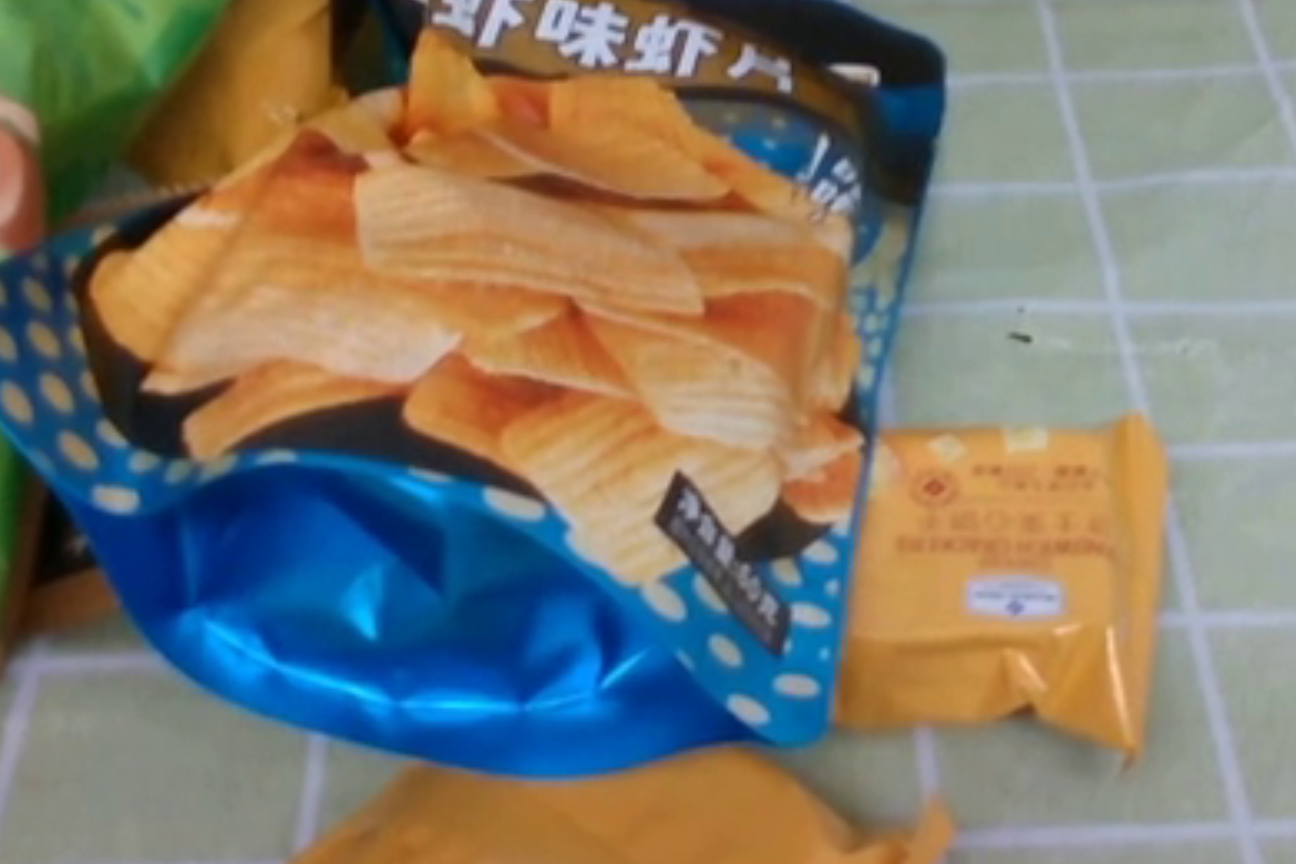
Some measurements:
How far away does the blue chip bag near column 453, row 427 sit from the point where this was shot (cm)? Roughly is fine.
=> 28cm
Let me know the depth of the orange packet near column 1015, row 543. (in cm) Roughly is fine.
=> 32cm
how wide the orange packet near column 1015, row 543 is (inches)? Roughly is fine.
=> 2in
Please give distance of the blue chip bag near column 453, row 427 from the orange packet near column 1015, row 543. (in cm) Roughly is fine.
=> 10cm
